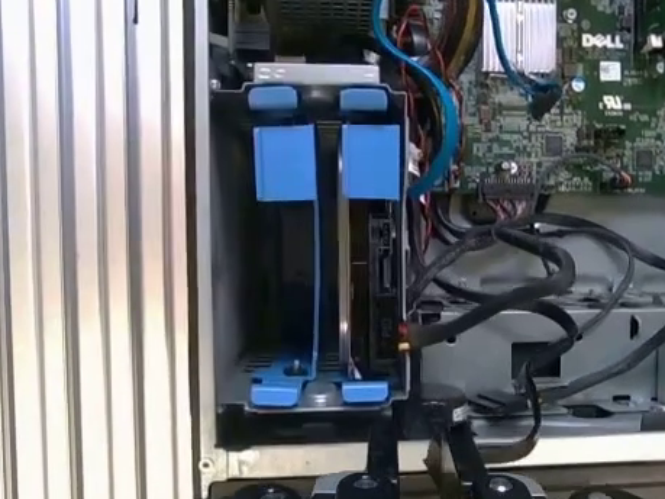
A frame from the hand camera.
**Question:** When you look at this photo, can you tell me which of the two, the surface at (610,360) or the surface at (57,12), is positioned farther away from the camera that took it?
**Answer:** Probably the surface at (57,12).

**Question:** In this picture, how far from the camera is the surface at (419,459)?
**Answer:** Estimated at 0.191 metres.

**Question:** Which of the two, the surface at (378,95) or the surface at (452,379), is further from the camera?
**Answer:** That's the surface at (452,379).

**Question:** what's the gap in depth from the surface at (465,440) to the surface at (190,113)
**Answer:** My estimate is 0.055 metres.

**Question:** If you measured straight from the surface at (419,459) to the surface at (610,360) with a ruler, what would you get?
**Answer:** Roughly 0.126 metres.

